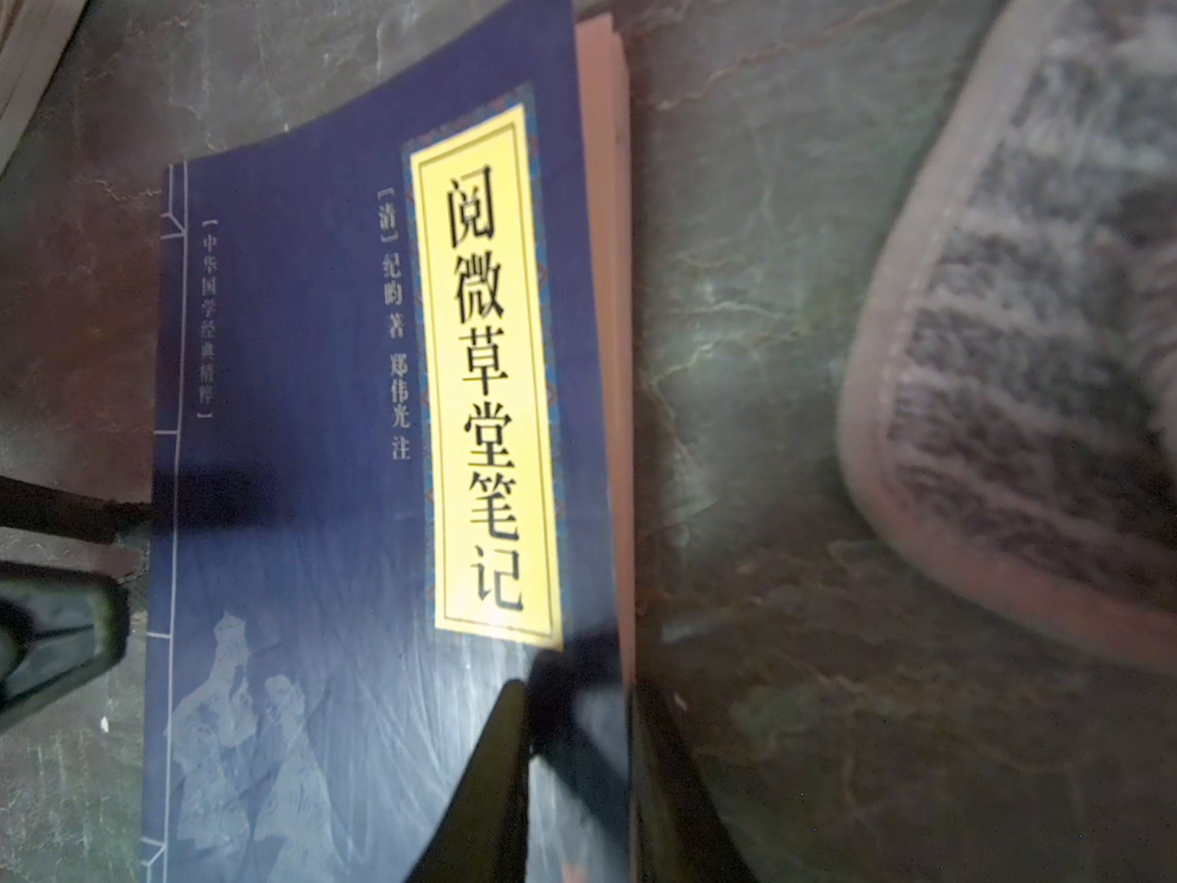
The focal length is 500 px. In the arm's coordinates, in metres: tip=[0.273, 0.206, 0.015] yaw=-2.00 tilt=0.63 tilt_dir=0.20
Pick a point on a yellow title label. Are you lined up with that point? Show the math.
Yellow title label: pixel (489, 428)
Going straight down, the gripper lands at: (584, 718)
Offset right in the image ≈ -0.017 m
Offset up in the image ≈ 0.051 m
Image right, in the arm's axes = (cos(yaw), sin(yaw)) = (cos(-2.00), sin(-2.00)) = (-0.416, -0.909)
Image up, in the arm's axes = (-sin(yaw), cos(yaw)) = (0.909, -0.416)
Move = offset right × image right + offset up × image up = -0.017 × (-0.416, -0.909) + 0.051 × (0.909, -0.416) = (0.053, -0.006) m
New position = tip + move = (0.273, 0.206) + (0.053, -0.006) = (0.326, 0.200) m
Length of the move = √(0.053² + (-0.006)²) = 0.053 m
Lined up (within 0.02 m)? 0.053 ≥ 0.02, so no
